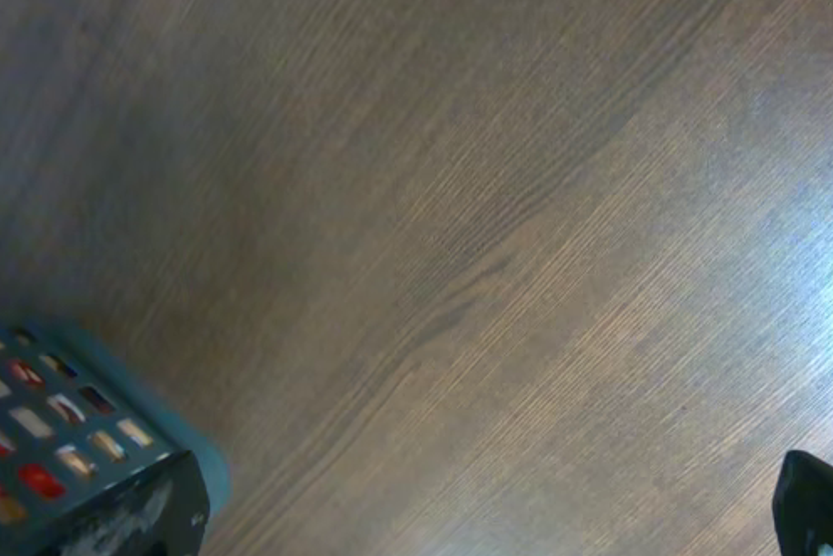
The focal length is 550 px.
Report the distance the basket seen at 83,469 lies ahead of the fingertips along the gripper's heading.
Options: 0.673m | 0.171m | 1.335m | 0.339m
0.171m
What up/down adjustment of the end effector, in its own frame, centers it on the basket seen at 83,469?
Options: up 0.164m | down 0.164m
down 0.164m
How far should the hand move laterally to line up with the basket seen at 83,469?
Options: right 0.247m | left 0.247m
left 0.247m
